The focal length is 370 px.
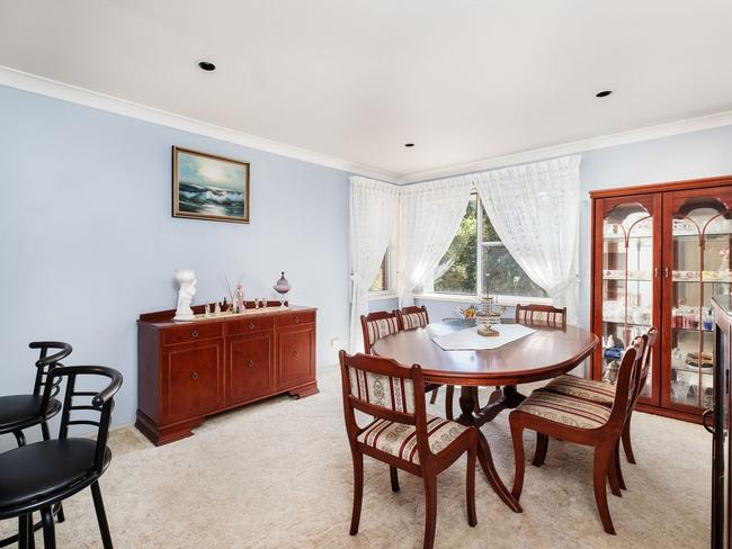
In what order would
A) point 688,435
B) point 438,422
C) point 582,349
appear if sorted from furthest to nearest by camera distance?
point 688,435 > point 582,349 > point 438,422

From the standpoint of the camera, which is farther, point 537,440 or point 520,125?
point 520,125

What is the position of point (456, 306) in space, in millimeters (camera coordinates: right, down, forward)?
(1159, 410, 4680)

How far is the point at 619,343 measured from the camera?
3410 millimetres

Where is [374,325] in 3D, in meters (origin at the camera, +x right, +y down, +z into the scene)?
(0.07, 0.40, 2.82)

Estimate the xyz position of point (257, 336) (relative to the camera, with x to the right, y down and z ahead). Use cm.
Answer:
(-97, 56, 325)

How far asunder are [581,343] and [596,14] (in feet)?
6.09

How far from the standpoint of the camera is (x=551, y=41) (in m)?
2.04

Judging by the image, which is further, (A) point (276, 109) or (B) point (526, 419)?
(A) point (276, 109)

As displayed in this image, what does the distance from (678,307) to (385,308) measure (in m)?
3.14

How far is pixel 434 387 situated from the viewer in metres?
2.89

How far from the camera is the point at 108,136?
2805 mm

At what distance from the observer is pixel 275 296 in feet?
12.9

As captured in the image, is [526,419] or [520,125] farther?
[520,125]

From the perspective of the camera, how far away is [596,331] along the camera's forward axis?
3.41 meters

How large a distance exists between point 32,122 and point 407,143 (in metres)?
3.00

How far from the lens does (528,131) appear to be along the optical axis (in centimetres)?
340

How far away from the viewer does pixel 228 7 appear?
179 cm

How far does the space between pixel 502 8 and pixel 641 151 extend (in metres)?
2.51

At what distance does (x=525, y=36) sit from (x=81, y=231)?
321 centimetres

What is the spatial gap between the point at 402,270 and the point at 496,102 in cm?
272

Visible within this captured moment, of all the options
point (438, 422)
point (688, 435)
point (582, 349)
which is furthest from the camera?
point (688, 435)

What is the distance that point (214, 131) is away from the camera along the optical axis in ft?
11.1
